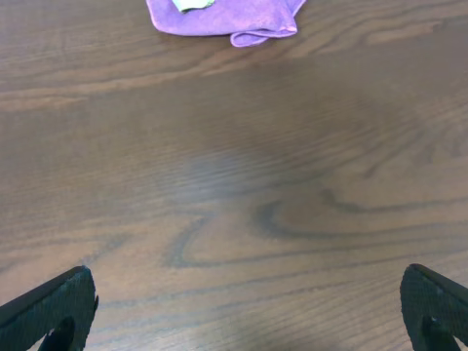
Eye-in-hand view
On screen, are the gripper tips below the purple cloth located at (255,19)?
Yes.
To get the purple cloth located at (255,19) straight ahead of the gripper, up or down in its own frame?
Go up.
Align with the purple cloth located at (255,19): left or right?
Pretty sure it's right.
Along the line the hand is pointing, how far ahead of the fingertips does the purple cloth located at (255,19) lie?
Something like 0.354 metres.
